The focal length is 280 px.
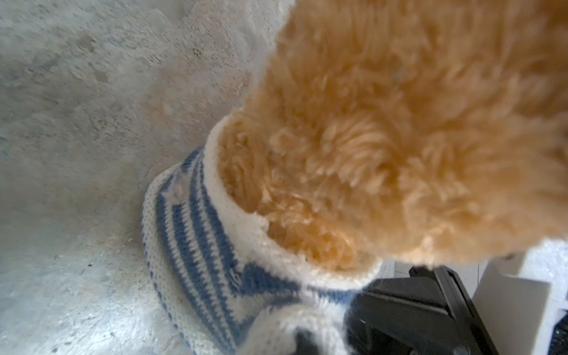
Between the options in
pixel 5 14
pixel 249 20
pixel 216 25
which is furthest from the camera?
pixel 249 20

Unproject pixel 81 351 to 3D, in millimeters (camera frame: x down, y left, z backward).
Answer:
(73, 90, -127)

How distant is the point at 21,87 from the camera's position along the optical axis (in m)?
0.11

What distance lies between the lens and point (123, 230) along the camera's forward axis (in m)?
0.14

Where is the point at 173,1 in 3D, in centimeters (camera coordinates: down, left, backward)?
(-9.3, 6.2, -15.4)

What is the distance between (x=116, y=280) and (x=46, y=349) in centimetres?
3.2

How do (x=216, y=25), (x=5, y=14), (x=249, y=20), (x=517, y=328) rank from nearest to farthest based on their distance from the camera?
(x=5, y=14) → (x=517, y=328) → (x=216, y=25) → (x=249, y=20)

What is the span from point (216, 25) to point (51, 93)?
0.10 meters

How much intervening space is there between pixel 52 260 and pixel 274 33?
0.20 metres

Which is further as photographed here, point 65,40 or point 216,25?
point 216,25

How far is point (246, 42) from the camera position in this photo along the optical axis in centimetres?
20.3

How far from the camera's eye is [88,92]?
0.406ft

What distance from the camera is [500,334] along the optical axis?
13.7cm

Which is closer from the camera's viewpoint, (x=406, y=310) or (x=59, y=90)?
(x=59, y=90)

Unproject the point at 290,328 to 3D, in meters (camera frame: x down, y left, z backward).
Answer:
(0.036, -0.002, -0.072)

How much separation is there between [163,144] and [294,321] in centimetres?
11.9

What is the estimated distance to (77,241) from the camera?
0.12 meters

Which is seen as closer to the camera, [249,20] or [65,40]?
[65,40]

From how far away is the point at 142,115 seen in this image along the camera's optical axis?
0.470 ft

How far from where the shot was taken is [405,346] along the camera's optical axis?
14.3 centimetres

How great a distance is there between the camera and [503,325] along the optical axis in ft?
0.44

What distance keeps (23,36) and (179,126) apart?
71 millimetres

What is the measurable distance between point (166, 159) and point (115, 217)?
3.7 cm
